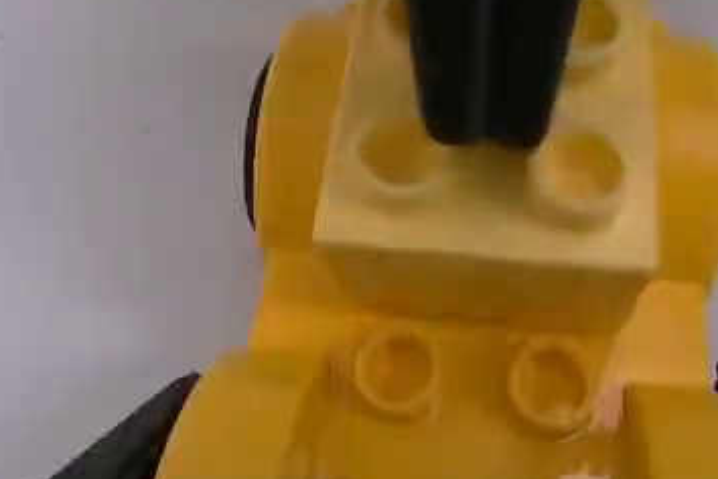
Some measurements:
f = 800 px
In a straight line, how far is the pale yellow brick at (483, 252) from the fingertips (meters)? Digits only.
0.032
